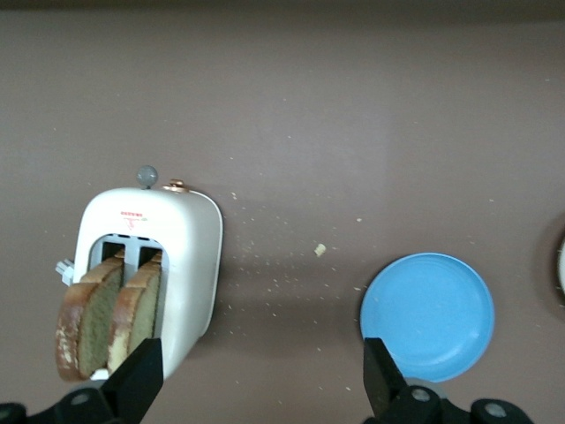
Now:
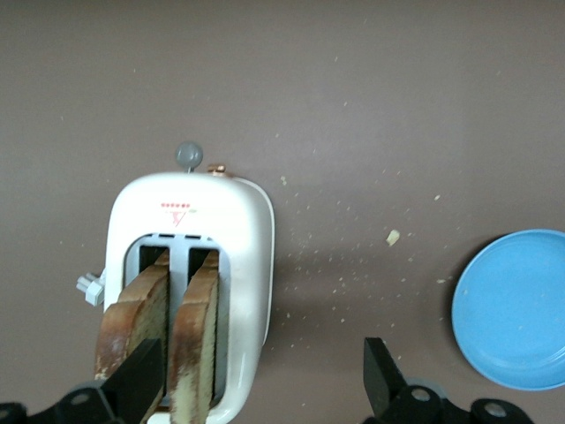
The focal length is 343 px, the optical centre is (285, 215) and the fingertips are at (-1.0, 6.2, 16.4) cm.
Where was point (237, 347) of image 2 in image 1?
[169, 325]
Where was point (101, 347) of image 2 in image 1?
[62, 312]
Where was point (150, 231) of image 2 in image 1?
[111, 232]
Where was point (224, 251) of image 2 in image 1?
[166, 251]
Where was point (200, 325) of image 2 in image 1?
[135, 303]
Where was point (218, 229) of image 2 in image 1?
[162, 234]
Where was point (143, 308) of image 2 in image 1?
[97, 288]
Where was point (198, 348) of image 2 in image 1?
[131, 319]
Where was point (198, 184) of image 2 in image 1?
[150, 199]
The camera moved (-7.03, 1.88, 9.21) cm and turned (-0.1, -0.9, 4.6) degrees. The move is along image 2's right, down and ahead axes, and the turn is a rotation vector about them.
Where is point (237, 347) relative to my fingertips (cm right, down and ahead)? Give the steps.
Match in image 1: (169, 325)
Lens distortion: small
Corrected for the turn = (169, 325) rotated by (0.1, 0.9, -4.6) degrees = (184, 332)
Disparity in x = 184 - 237 = -53 px
Pixels from centre = 184 - 285 = -101 px
Depth = (focal length × move right - pixels from centre × move ahead) / disparity = (343 × (-7.03) - (-101) × 9.21) / (-53) = (-2411.29 - (-930.21)) / (-53) = -1481.08 / (-53) = 27.9 cm
Right of the camera = (x - centre x) × depth / focal length = (237 - 285) × 27.9 / 343 = -3.9 cm
Down from the camera = (y - centre y) × depth / focal length = (347 - 215) × 27.9 / 343 = 10.7 cm
From the fingertips = (right, down, depth) - fingertips = (-3.9, 10.7, 27.9) - (-1.0, 6.2, 16.4) = (-2.9, 4.5, 11.5) cm
If I closed now, would that point be between the fingertips? no
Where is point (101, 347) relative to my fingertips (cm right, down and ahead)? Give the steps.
Match in image 1: (62, 312)
Lens distortion: small
Corrected for the turn = (62, 312) rotated by (0.1, 0.9, -4.6) degrees = (78, 328)
Disparity in x = 78 - 101 = -23 px
Pixels from centre = 78 - 285 = -207 px
Depth = (focal length × move right - pixels from centre × move ahead) / disparity = (343 × (-7.03) - (-207) × 9.21) / (-23) = (-2411.29 - (-1906.47)) / (-23) = -504.82 / (-23) = 21.9 cm
Right of the camera ≈ -11.9 cm
Down from the camera ≈ 8.6 cm
From the fingertips = (right, down, depth) - fingertips = (-11.9, 8.6, 21.9) - (-1.0, 6.2, 16.4) = (-10.9, 2.4, 5.5) cm
If I closed now, would that point be between the fingertips? no
